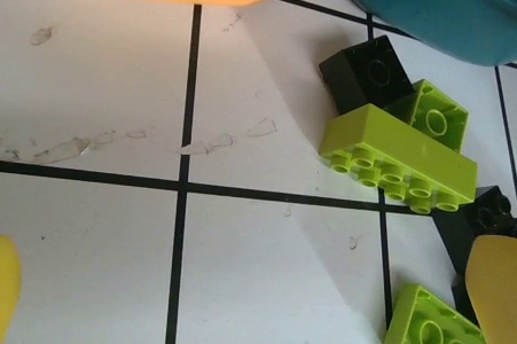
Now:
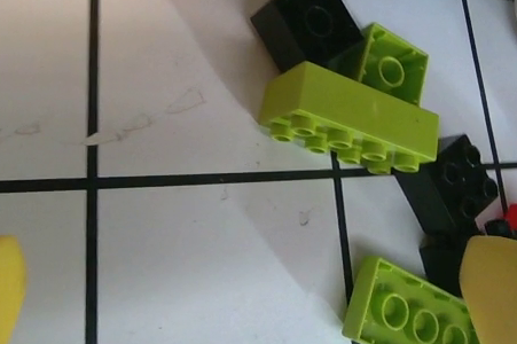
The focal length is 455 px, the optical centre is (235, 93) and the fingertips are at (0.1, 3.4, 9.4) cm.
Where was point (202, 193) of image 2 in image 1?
[269, 208]
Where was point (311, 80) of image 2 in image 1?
[373, 119]
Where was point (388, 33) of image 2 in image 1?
[435, 90]
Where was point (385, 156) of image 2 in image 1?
[430, 193]
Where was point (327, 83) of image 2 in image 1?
[385, 123]
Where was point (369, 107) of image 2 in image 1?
[419, 148]
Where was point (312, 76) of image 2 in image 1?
[374, 115]
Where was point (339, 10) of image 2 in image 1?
[396, 66]
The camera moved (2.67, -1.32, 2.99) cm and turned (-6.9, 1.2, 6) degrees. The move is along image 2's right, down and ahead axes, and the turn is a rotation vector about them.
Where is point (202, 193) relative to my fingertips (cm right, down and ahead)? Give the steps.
Match in image 1: (269, 208)
Lens distortion: small
Corrected for the turn = (269, 208) rotated by (6.9, -1.2, -6) degrees = (268, 148)
Parallax in x = 268 − 202 = 66 px
Pixels from centre = 268 − 235 = 33 px
Depth = (focal length × move right − pixels from centre × move ahead) / parallax = (455 × 2.67 − 33 × 2.99) / 66 = (1214.85 − 98.67) / 66 = 1116.18 / 66 = 16.9 cm
Right of the camera = (x − centre x) × depth / focal length = (202 − 235) × 16.9 / 455 = -1.2 cm
Down from the camera = (y − centre y) × depth / focal length = (193 − 93) × 16.9 / 455 = 3.7 cm
Offset = (right, down, depth) − fingertips = (-1.2, 3.7, 16.9) − (0.1, 3.4, 9.4) = (-1.3, 0.3, 7.5) cm
Between the fingers? no
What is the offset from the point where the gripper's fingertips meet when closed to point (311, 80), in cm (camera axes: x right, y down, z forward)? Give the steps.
Match in image 1: (373, 119)
Lens distortion: small
Corrected for the turn = (373, 119) rotated by (6.9, -1.2, -6) degrees = (362, 50)
Parallax in x = 362 − 311 = 51 px
Pixels from centre = 362 − 235 = 127 px
Depth = (focal length × move right − pixels from centre × move ahead) / parallax = (455 × 2.67 − 127 × 2.99) / 51 = (1214.85 − 379.73) / 51 = 835.12 / 51 = 16.4 cm
Right of the camera = (x − centre x) × depth / focal length = (311 − 235) × 16.4 / 455 = 2.7 cm
Down from the camera = (y − centre y) × depth / focal length = (80 − 93) × 16.4 / 455 = -0.5 cm
Offset = (right, down, depth) − fingertips = (2.7, -0.5, 16.4) − (0.1, 3.4, 9.4) = (2.6, -3.9, 7.0) cm
Between the fingers? no
